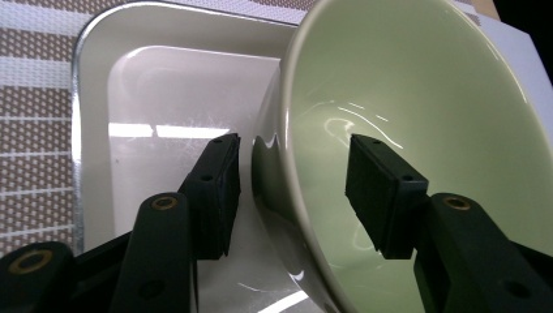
* **depth gap point (318, 61) vs point (438, 221):** 3.7cm.
* **larger camera distance the pale green bowl located at (403, 98) or point (513, 71):** The pale green bowl located at (403, 98).
* **point (444, 231) or the shallow white dish located at (162, 84) farther away:** The shallow white dish located at (162, 84).
